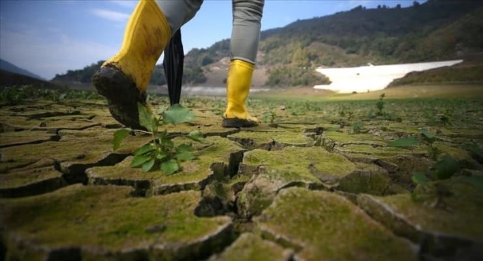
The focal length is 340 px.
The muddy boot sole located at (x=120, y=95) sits 39.3 in from the camera.
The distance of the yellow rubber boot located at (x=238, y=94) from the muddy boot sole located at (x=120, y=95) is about 23.7 in.
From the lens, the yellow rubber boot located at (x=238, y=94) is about 58.6 in away.
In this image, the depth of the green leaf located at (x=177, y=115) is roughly 31.4 in.
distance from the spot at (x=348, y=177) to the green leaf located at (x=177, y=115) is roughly 17.1 in
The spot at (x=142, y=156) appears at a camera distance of 32.2 in.
